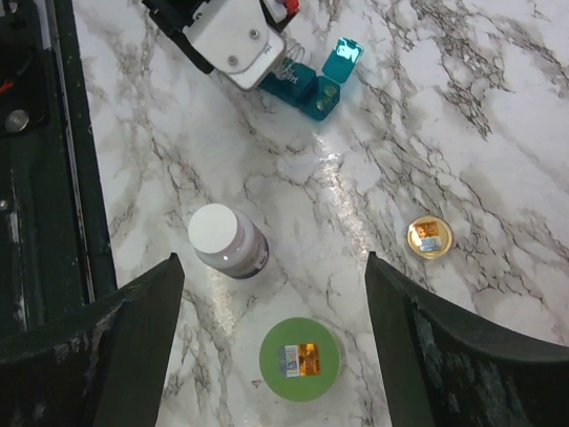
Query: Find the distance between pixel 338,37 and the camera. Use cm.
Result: Approximately 44.1 centimeters.
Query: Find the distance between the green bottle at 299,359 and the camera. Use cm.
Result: Approximately 24.7 centimeters.
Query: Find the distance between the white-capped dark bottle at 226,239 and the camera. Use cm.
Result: Approximately 29.9 centimeters.
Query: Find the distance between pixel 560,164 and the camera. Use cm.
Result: Approximately 36.0 centimeters.
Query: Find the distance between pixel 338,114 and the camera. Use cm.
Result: Approximately 41.3 centimeters.
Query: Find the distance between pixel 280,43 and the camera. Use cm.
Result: Approximately 24.9 centimeters.
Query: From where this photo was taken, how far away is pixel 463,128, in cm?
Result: Approximately 38.6 centimeters.
